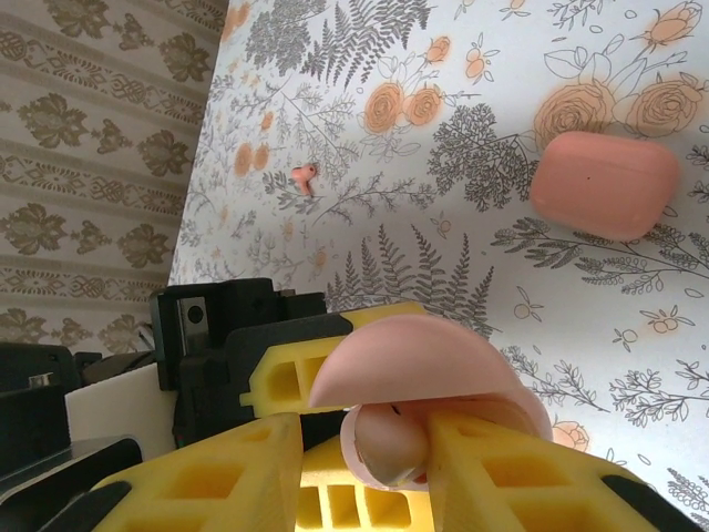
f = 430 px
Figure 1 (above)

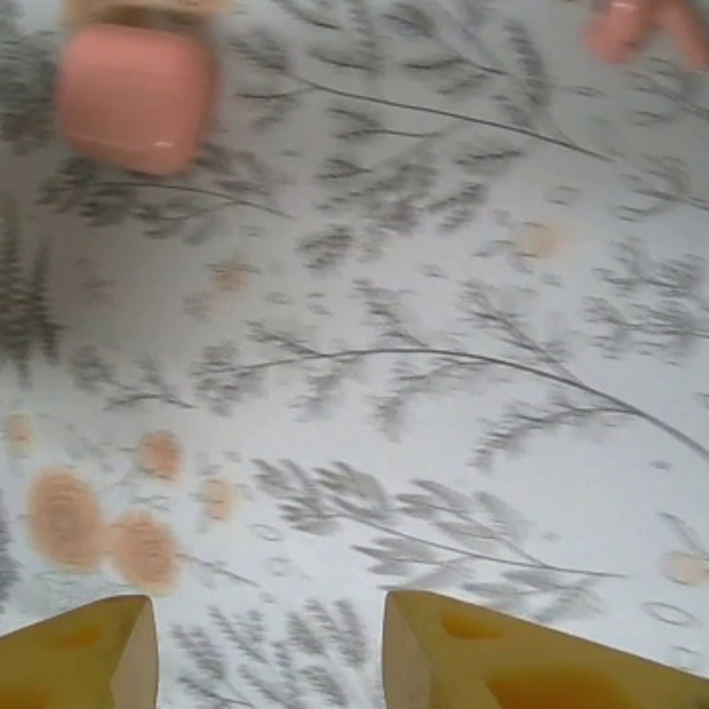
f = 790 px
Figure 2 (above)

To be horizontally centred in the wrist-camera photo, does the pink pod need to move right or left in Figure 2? right
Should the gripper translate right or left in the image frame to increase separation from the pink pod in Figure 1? left
